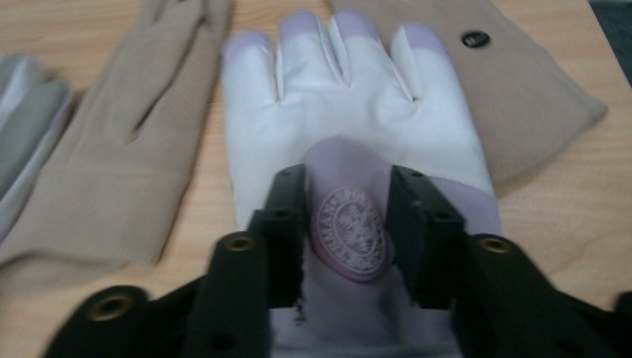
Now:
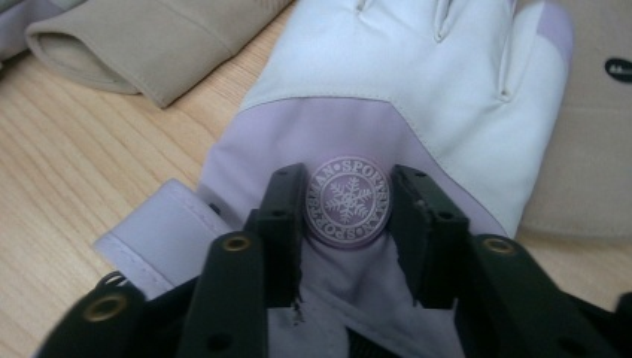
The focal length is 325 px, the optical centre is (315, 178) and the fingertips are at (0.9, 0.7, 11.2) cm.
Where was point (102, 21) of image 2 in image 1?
[51, 222]
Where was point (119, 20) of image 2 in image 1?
[68, 211]
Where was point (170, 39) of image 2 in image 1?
[127, 202]
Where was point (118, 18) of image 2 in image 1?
[66, 211]
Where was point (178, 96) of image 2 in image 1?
[162, 245]
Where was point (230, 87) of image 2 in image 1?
[201, 210]
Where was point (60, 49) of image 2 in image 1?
[24, 270]
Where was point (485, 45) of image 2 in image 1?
[381, 74]
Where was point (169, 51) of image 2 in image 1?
[133, 212]
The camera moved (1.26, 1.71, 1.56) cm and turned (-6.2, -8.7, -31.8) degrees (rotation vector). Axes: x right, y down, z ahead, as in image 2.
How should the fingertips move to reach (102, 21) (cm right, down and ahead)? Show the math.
Same point in image 1: (51, 222)
Lens distortion: small
Corrected for the turn = (51, 222) rotated by (6.2, 8.7, 31.8) degrees = (143, 66)
Disparity in y = 66 − 21 = 45 px
Pixels from centre = 66 − 178 = -112 px
Depth = (focal length × move down − pixels from centre × move ahead) / disparity = (325 × 1.71 − (-112) × 1.56) / 45 = (555.75 − (-174.72)) / 45 = 730.47 / 45 = 16.2 cm
Right of the camera ≈ -10.8 cm
Down from the camera ≈ -7.9 cm
Offset = (right, down, depth) − fingertips = (-10.8, -7.9, 16.2) − (0.9, 0.7, 11.2) = (-11.7, -8.6, 5.0) cm
Between the fingers? no
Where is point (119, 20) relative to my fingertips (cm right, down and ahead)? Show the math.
Same point in image 1: (68, 211)
Lens distortion: small
Corrected for the turn = (68, 211) rotated by (6.2, 8.7, 31.8) degrees = (160, 64)
Disparity in y = 64 − 20 = 44 px
Pixels from centre = 64 − 178 = -114 px
Depth = (focal length × move down − pixels from centre × move ahead) / disparity = (325 × 1.71 − (-114) × 1.56) / 44 = (555.75 − (-177.84)) / 44 = 733.59 / 44 = 16.7 cm
Right of the camera ≈ -10.2 cm
Down from the camera ≈ -8.2 cm
Offset = (right, down, depth) − fingertips = (-10.2, -8.2, 16.7) − (0.9, 0.7, 11.2) = (-11.1, -8.9, 5.5) cm
Between the fingers? no
